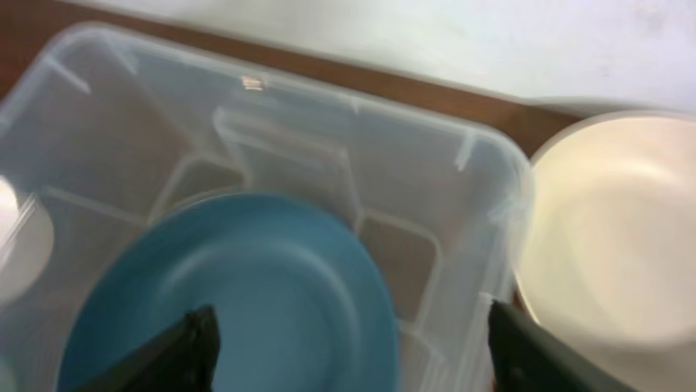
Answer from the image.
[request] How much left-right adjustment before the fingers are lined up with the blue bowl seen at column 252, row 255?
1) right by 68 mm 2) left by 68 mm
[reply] 2) left by 68 mm
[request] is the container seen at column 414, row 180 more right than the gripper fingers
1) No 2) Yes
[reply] 2) Yes
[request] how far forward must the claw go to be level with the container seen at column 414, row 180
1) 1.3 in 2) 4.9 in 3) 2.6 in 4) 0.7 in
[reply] 2) 4.9 in
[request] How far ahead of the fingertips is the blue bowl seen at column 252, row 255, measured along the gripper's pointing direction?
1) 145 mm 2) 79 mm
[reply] 1) 145 mm
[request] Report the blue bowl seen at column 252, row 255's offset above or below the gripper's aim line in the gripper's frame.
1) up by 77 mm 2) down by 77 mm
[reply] 2) down by 77 mm
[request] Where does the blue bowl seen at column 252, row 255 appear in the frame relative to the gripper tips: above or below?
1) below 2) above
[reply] 2) above
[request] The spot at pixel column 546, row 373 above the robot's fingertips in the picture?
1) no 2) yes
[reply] 1) no
